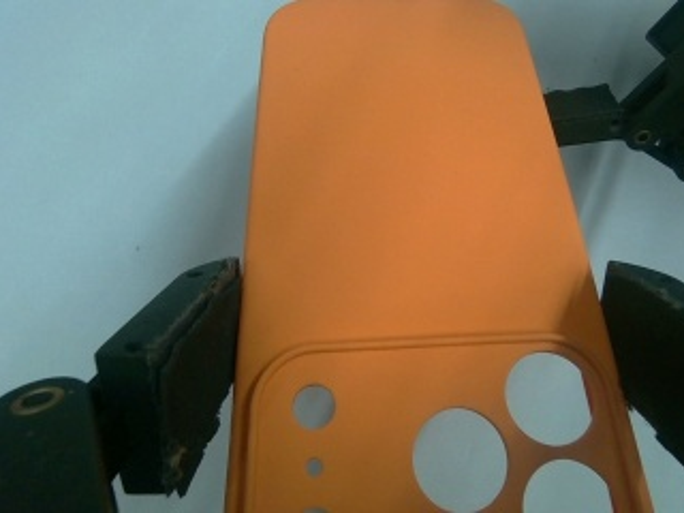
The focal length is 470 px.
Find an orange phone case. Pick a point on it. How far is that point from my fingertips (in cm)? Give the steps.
Where the fingertips would meet: pixel (420, 287), depth ≈ 11.4 cm
Orange phone case: pixel (420, 283), depth ≈ 9.0 cm
Forward = object depth − fingertip depth = 9.0 − 11.4 = -2.4 cm
Right of the fingertips ≈ -0.2 cm
Down from the fingertips ≈ -0.2 cm
Straight-line distance = √(forward² + right² + down²) = √((-2.4)² + (-0.2)² + (-0.2)²) = 2.4 cm
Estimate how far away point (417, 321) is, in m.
0.087
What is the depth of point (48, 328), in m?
0.162
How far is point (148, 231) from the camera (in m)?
0.178
